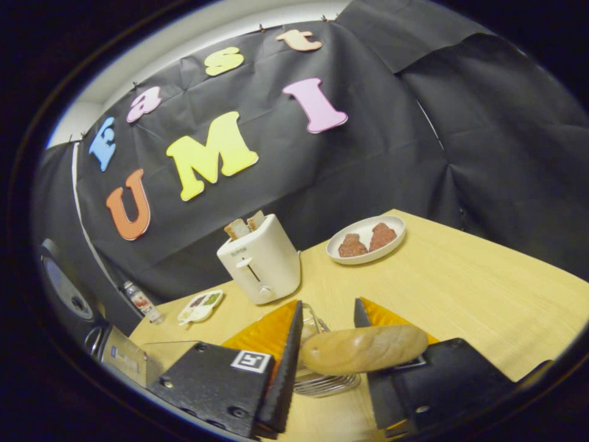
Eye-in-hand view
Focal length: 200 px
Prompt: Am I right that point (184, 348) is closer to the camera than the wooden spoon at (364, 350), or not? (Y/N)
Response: N

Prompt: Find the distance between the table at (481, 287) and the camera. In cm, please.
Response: I'd say 14.9 cm.

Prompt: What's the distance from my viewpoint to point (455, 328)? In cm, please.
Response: 12.8 cm, roughly.

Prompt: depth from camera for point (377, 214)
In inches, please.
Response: Estimated at 26.8 in.

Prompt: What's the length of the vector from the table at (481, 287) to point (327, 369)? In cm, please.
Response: They're about 24.5 cm apart.

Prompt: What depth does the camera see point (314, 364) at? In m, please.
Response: 0.055 m.

